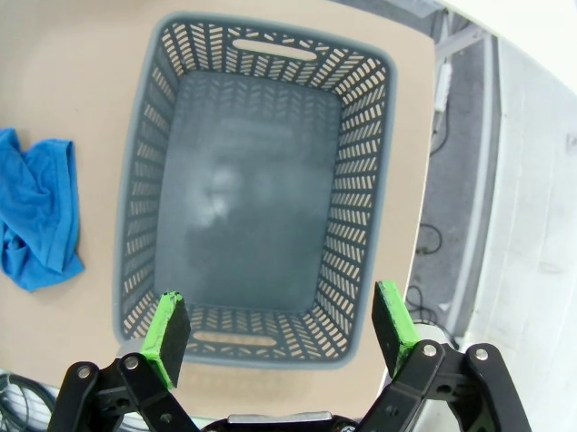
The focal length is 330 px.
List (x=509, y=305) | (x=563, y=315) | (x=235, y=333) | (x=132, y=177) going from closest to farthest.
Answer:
(x=132, y=177), (x=235, y=333), (x=563, y=315), (x=509, y=305)

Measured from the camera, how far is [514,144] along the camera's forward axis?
1.443 m

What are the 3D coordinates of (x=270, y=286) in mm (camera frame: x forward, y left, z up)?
(418, 23, -91)

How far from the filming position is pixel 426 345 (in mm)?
90

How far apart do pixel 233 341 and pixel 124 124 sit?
29.1cm

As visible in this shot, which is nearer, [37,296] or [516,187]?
[37,296]

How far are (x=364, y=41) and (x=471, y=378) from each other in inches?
18.42

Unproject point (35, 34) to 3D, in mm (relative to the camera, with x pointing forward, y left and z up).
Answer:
(323, 369, 266)

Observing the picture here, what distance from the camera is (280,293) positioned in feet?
1.381

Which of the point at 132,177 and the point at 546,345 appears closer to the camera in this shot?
the point at 132,177

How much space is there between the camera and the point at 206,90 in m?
0.392

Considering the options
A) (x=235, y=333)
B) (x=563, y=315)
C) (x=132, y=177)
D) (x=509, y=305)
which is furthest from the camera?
(x=509, y=305)

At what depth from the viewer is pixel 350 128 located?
392 mm

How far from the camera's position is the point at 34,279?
1.088ft

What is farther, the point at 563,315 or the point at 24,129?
the point at 563,315

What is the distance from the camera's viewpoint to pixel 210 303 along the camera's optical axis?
1.323 ft

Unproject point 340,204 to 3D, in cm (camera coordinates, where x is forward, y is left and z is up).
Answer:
(39.7, -6.3, 1.4)

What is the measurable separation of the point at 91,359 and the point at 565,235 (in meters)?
1.671

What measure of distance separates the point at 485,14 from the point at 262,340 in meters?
0.666

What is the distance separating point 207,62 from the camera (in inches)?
14.24

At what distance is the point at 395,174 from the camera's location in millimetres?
451

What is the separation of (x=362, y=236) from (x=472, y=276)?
159.9cm

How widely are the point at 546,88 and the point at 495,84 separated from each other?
1.201 ft
